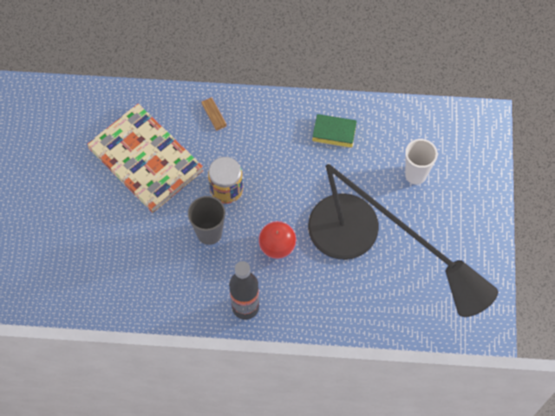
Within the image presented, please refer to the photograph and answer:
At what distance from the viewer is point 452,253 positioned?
2.444 m

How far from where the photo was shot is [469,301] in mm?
2122

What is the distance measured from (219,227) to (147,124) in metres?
0.342

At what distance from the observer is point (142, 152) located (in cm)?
251.9

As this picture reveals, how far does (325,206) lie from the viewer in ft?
8.103

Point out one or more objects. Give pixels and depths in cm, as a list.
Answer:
- cup (207, 218): 245.6 cm
- book (145, 158): 251.3 cm

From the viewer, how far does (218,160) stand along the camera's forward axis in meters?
2.427

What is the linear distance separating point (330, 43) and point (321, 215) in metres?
1.362

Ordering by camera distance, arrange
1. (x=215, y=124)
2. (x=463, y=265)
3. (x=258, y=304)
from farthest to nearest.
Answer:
1. (x=215, y=124)
2. (x=258, y=304)
3. (x=463, y=265)

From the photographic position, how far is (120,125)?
2547mm

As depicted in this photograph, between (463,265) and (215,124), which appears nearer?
(463,265)

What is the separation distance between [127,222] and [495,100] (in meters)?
0.897

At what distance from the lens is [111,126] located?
8.350 ft

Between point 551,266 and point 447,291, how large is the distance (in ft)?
3.524

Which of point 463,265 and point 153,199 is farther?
point 153,199

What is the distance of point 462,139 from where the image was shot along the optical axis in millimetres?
2557

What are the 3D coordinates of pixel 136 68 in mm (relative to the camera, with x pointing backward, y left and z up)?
(-3660, 463, 457)

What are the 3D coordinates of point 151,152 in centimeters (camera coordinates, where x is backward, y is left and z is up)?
(-251.9, 28.5, 12.6)
